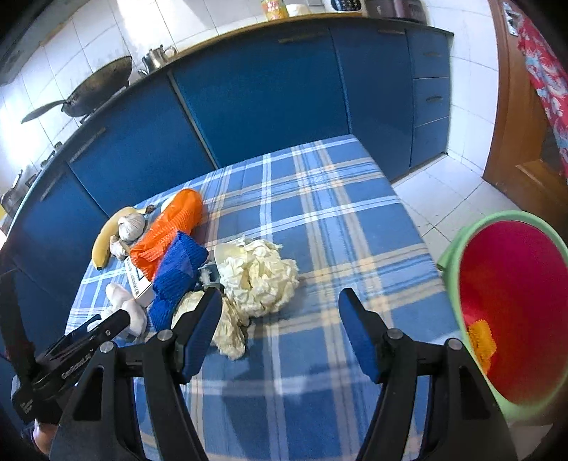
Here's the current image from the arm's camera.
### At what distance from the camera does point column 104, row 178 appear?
Estimated at 17.7 in.

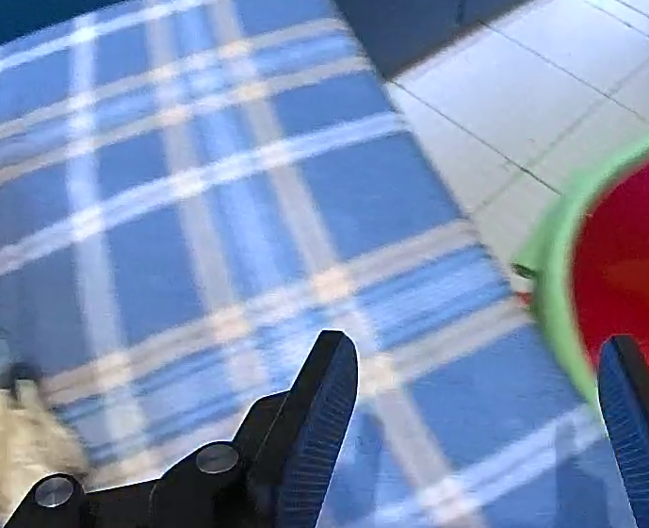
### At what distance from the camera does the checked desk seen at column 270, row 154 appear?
Estimated at 9.8 in.

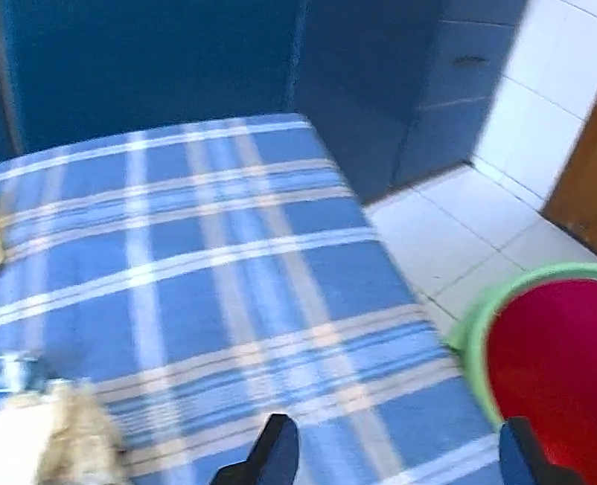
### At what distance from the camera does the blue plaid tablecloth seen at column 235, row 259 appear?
Estimated at 10.4 in.

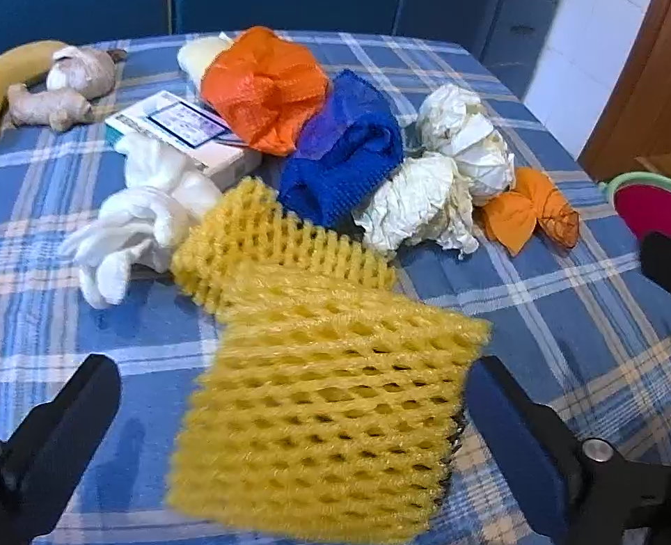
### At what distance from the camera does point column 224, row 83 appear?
Estimated at 8.1 in.

